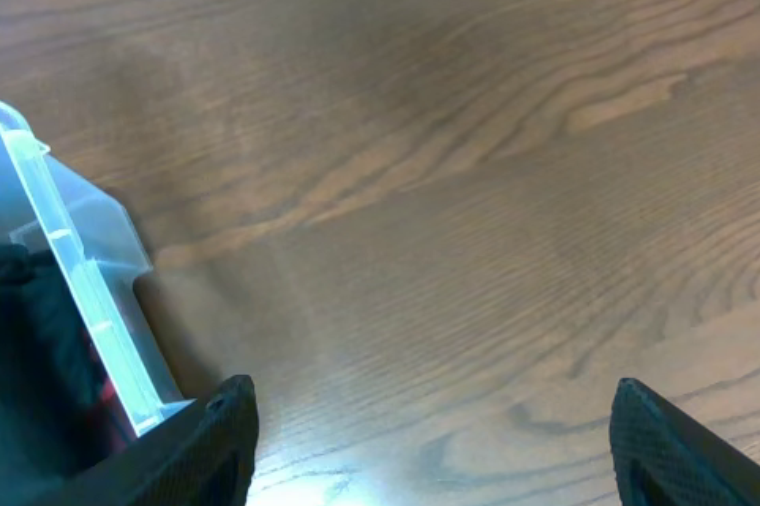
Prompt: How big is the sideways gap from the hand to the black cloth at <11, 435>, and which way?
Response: Should be 21.5 cm to the left.

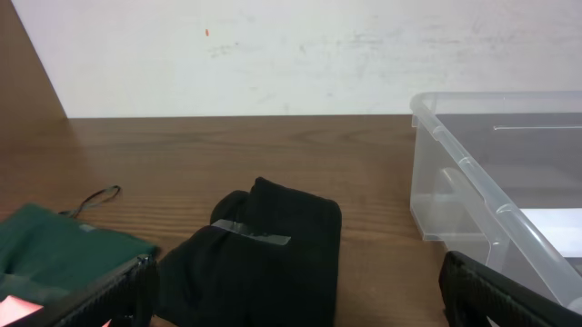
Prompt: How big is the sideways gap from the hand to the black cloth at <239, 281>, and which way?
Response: Should be 4.1 cm to the left.

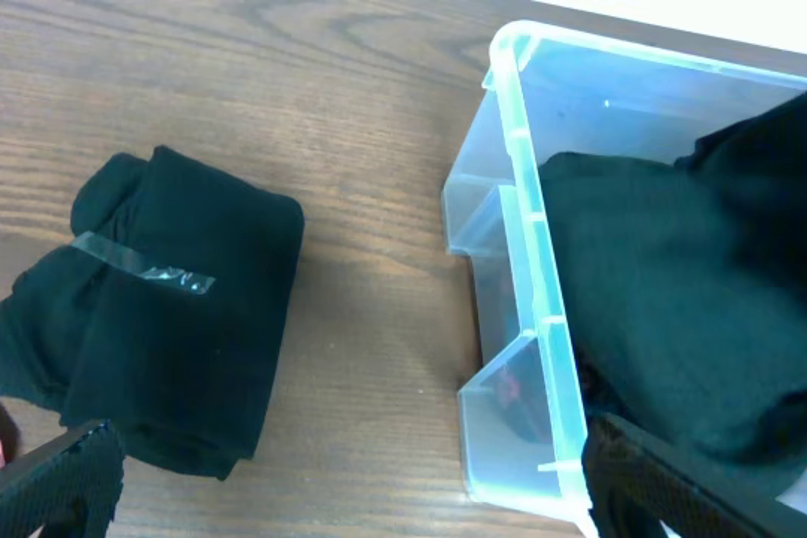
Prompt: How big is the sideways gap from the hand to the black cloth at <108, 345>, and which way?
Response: Should be 11.7 cm to the left.

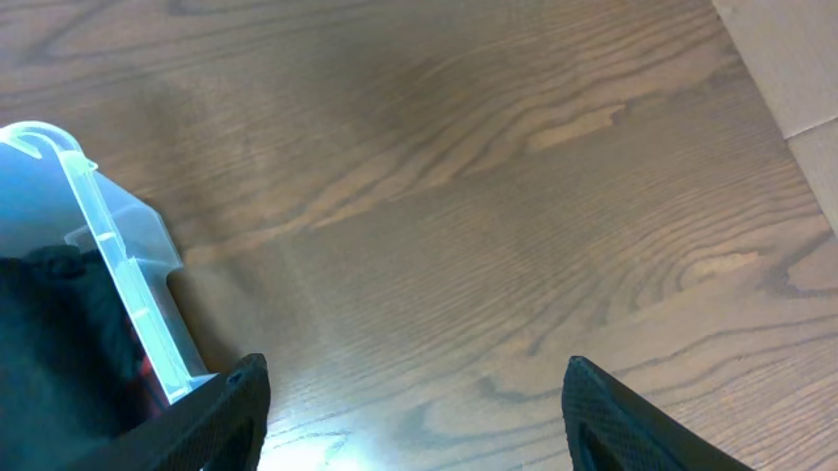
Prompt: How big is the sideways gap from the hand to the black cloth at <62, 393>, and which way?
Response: Should be 21.8 cm to the left.

